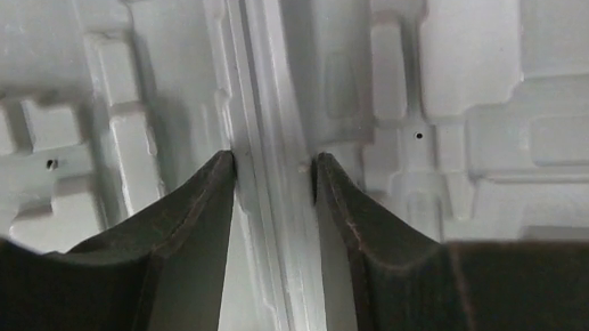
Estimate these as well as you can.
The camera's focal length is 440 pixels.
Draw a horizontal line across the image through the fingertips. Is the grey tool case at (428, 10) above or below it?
above
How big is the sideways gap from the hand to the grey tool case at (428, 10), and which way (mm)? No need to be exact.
right 48
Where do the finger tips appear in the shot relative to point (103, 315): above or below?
above
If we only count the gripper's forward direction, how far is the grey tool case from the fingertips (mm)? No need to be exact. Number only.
31
